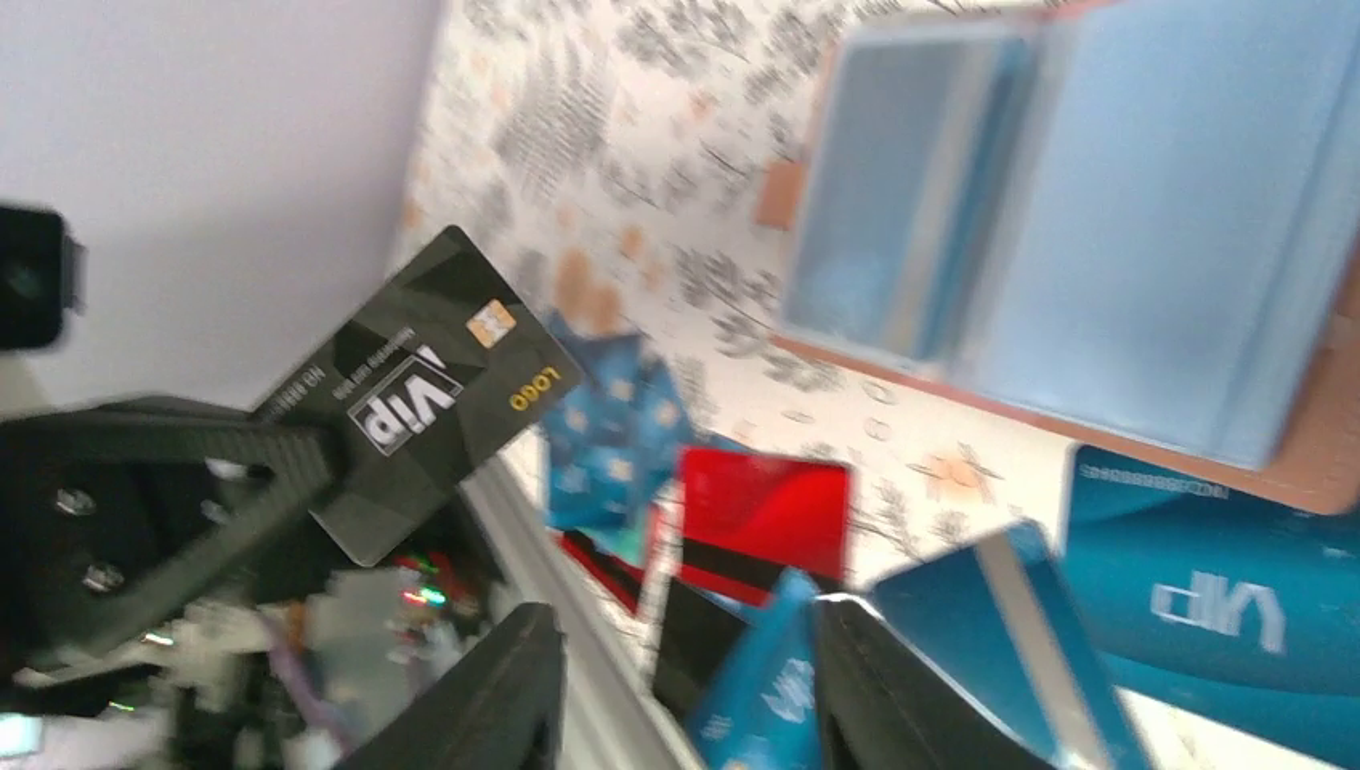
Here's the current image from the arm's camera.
Question: To tow the red VIP card seen at (767,504) farther from the black VIP card seen at (441,369), which way should the robot drag it, right or left?
Options: left | right
Answer: right

Question: Taking x as the pixel column, increasing rightward, which object would argmax over x return: the black VIP card seen at (441,369) or the blue VIP card seen at (752,717)?
Options: the black VIP card | the blue VIP card
Answer: the blue VIP card

